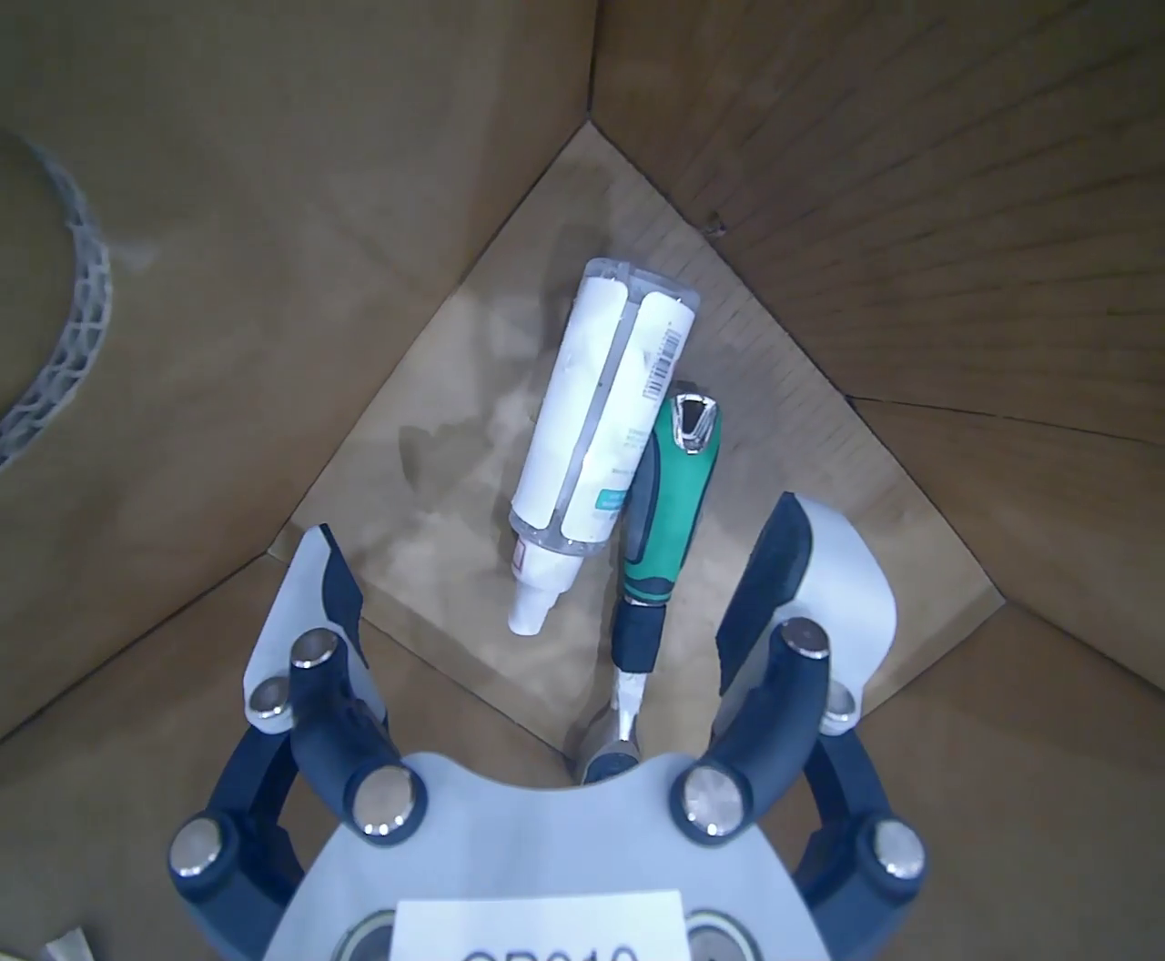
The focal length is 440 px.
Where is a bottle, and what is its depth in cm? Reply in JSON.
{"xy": [629, 325], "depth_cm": 13.7}
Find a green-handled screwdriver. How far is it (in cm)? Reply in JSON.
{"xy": [665, 499], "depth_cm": 17.1}
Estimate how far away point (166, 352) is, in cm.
7.0
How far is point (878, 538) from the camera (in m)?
0.201
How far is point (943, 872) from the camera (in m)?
0.160
